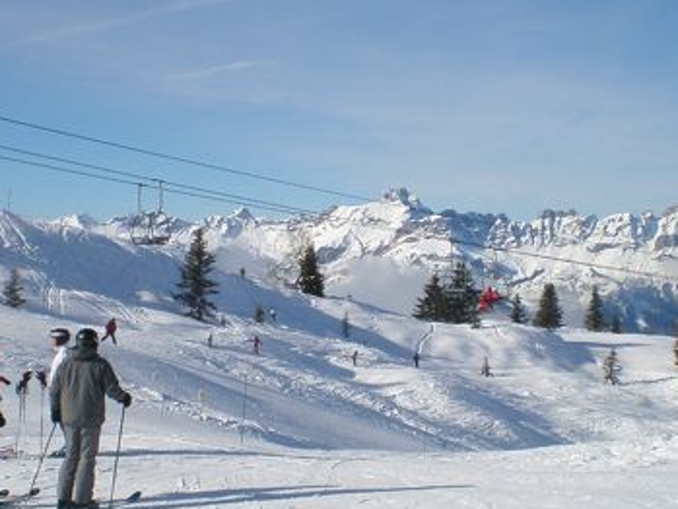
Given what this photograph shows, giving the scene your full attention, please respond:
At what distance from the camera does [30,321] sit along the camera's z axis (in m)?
38.3

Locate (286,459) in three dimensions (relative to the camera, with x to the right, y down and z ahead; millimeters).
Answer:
(-887, 3447, 15527)

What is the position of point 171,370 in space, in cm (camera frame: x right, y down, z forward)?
(-618, 425, 3374)

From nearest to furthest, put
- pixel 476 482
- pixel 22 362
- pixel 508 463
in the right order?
pixel 476 482 < pixel 508 463 < pixel 22 362

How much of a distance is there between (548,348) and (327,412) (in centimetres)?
4359

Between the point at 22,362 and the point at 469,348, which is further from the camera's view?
the point at 469,348

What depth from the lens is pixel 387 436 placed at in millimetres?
35069

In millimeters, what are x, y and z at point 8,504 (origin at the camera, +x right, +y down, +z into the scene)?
(-3894, 2932, 10860)

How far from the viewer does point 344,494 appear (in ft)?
39.2

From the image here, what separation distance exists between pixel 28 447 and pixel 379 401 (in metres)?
26.9

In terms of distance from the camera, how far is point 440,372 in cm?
5674

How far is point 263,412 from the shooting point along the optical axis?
1265 inches

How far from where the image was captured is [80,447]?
1024cm

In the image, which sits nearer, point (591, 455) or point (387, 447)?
point (591, 455)

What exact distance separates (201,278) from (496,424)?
1283 inches

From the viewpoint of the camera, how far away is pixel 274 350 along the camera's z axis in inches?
2004

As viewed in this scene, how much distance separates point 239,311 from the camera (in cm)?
7933

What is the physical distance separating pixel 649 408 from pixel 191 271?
34842 mm

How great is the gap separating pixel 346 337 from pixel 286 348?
19494mm

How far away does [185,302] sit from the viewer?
235 feet

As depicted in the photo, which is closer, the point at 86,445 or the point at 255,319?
the point at 86,445

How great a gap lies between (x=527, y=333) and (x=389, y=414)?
1589 inches

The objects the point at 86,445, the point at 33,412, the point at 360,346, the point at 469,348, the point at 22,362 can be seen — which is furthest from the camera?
the point at 469,348
